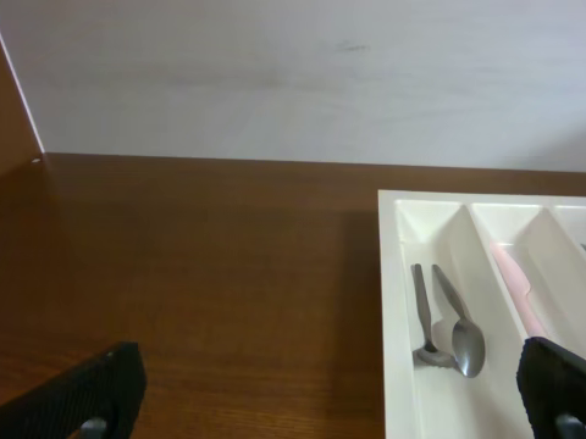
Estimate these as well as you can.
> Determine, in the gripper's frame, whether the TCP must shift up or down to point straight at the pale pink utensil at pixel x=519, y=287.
down
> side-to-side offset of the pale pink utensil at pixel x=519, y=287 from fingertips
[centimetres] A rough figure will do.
right: 17 centimetres
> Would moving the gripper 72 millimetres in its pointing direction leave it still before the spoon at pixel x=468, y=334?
yes
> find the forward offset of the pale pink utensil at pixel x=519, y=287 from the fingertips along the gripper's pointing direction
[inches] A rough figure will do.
9 inches
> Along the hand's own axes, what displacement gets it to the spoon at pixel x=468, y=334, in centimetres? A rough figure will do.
right: 10 centimetres; down: 14 centimetres; forward: 16 centimetres
